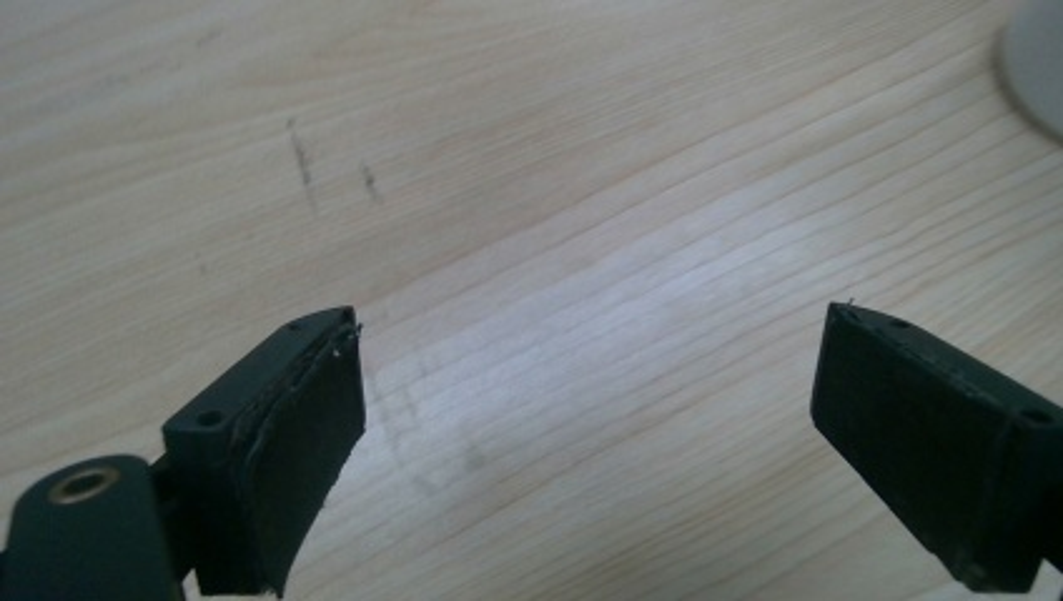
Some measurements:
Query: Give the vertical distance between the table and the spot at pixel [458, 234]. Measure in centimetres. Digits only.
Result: 0.0
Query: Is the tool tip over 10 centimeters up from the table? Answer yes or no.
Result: No.
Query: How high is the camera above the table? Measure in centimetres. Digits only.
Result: 16.3
